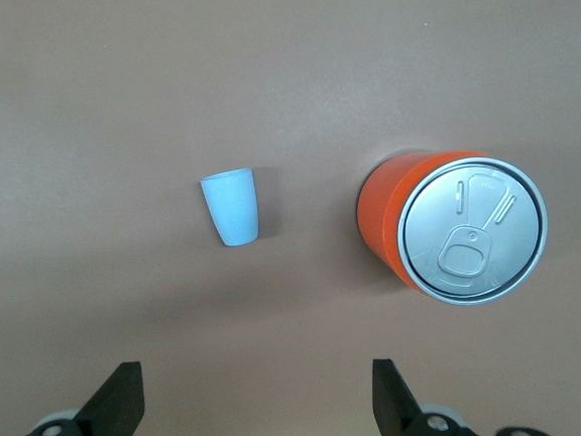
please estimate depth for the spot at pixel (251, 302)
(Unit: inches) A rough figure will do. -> 26
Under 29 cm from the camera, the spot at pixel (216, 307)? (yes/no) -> no
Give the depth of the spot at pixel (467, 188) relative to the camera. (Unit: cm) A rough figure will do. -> 42
